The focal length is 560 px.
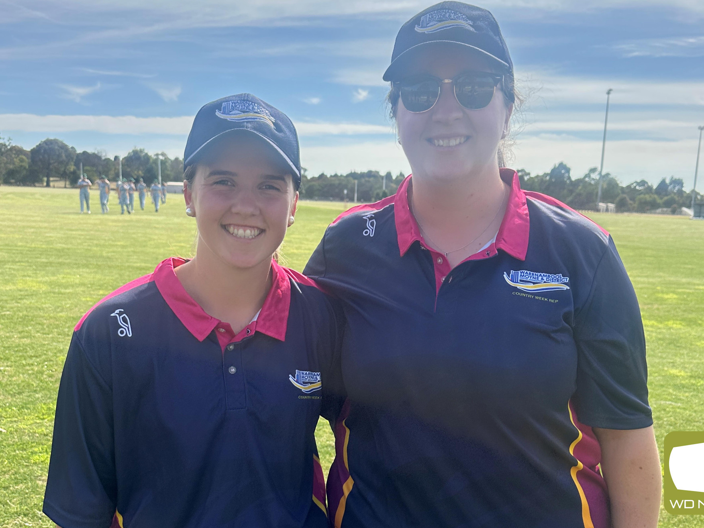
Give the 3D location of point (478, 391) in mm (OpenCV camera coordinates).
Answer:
(451, 452, 1980)

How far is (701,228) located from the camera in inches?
1613

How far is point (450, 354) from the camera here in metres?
2.00

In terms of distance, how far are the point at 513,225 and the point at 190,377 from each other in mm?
1341

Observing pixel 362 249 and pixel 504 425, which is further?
pixel 362 249

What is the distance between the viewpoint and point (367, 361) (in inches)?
85.2

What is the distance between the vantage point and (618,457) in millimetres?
2115

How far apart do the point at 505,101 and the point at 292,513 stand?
1868 mm

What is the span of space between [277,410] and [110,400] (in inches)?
23.0

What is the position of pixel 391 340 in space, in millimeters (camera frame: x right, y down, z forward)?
(150, 290, 2125)

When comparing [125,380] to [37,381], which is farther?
[37,381]

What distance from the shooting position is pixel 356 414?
90.9 inches

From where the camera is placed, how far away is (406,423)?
6.88 feet

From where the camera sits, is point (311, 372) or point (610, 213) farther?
point (610, 213)

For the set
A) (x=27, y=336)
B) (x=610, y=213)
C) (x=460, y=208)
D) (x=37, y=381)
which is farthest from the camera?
(x=610, y=213)

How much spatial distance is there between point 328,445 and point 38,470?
2.12 metres

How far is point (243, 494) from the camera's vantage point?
6.61 feet

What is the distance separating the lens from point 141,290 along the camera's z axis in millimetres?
2163

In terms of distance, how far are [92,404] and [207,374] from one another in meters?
0.39

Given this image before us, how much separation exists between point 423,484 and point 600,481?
0.71 metres

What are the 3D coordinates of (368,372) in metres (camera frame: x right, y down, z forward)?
(0.06, 0.42, 2.16)

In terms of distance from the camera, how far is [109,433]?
2006 millimetres

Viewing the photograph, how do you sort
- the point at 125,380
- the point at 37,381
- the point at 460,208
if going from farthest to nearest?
1. the point at 37,381
2. the point at 460,208
3. the point at 125,380
